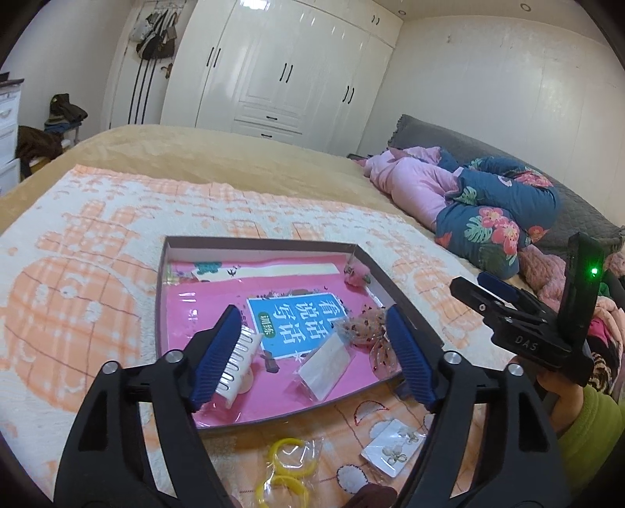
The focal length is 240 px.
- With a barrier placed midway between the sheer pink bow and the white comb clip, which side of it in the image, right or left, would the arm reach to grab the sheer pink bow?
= right
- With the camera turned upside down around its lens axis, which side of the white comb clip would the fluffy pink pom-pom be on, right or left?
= left
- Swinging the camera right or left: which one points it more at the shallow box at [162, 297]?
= left
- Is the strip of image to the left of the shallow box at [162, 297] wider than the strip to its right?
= no
